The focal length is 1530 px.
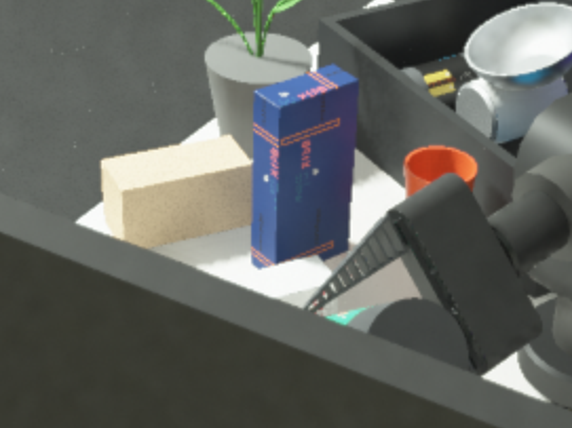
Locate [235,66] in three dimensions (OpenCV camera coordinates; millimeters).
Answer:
(-52, -154, 1611)

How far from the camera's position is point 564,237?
1181 mm

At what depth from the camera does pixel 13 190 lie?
2.88 m

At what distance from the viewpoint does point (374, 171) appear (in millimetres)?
1639

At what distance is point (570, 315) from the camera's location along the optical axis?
1.31 m

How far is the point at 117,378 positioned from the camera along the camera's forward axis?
1.904 ft

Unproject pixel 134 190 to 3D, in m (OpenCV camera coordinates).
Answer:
(-0.142, -0.022, 1.468)

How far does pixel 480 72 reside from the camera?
1.61 m

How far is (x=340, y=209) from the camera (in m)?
1.48

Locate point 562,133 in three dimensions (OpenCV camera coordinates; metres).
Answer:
(0.221, -0.064, 1.209)

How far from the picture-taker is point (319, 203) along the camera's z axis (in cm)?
145.5

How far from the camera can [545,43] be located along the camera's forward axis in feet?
5.50
